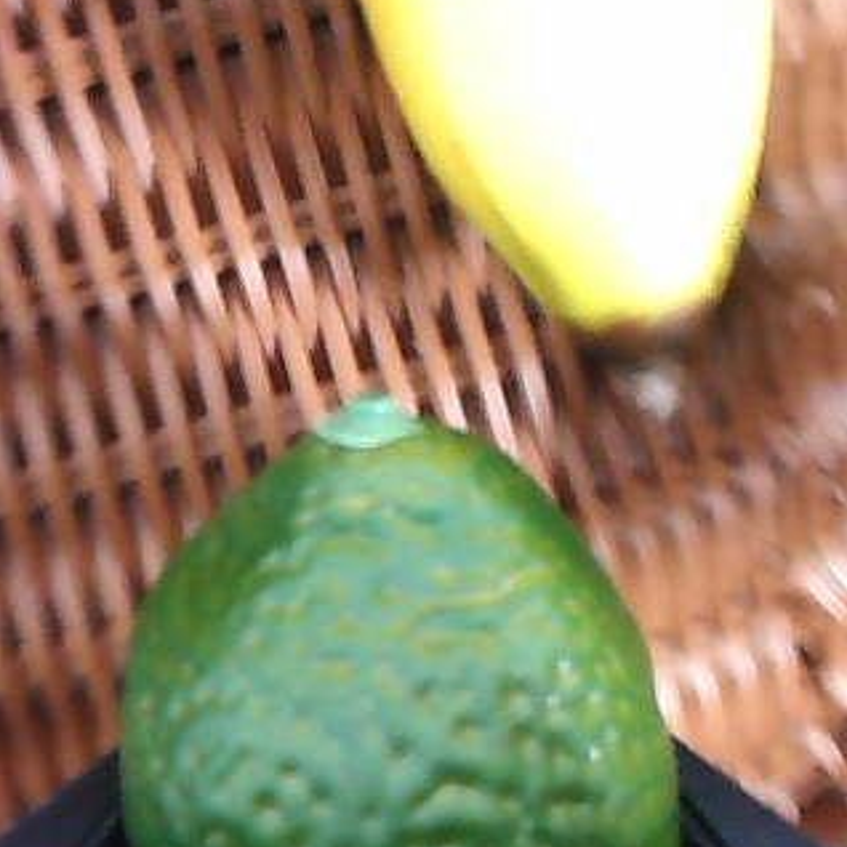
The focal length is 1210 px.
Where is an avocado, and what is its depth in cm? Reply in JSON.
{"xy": [403, 827], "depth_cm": 8.2}
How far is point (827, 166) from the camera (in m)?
0.127
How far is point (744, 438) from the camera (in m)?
0.152
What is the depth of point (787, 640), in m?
0.158
